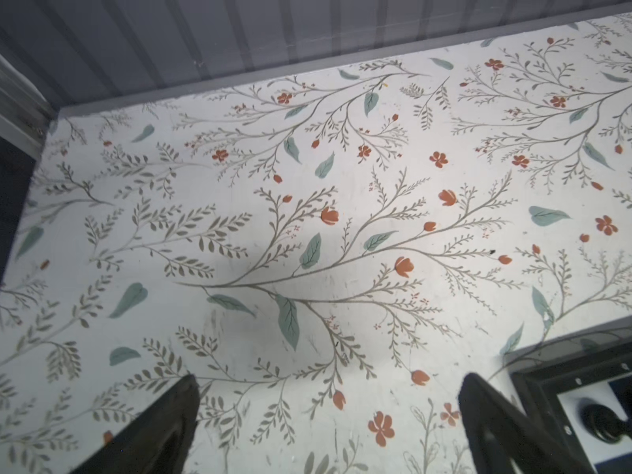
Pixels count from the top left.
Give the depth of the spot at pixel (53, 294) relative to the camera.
Roughly 22.8 cm.
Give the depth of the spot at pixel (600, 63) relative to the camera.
Roughly 27.5 cm.
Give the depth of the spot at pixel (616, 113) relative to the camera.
Roughly 24.8 cm.
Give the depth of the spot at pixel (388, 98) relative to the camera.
Roughly 28.1 cm.
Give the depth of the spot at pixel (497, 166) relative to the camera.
Roughly 23.7 cm.
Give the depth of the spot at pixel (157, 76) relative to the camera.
Roughly 33.9 cm.
